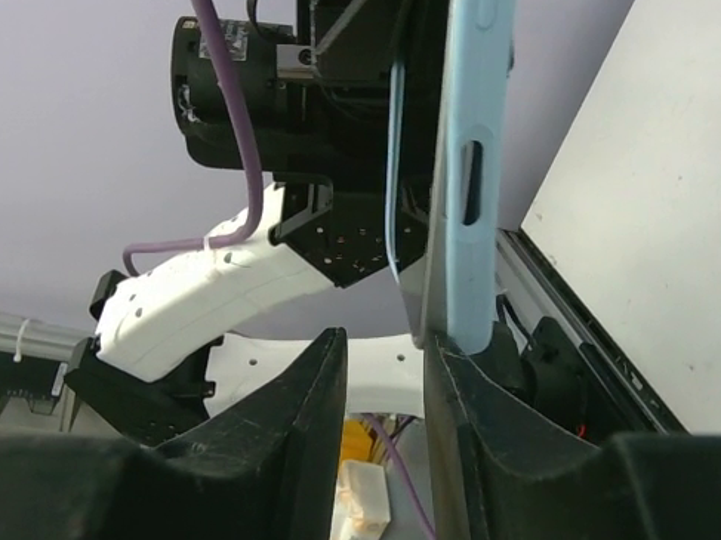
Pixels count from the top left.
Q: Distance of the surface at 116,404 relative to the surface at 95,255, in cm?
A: 32.8 cm
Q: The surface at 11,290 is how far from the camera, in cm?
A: 72.7 cm
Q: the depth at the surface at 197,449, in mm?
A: 74 mm
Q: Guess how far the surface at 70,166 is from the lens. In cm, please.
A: 65.8 cm
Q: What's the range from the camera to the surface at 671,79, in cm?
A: 51.7 cm
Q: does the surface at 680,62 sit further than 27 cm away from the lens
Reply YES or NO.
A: YES
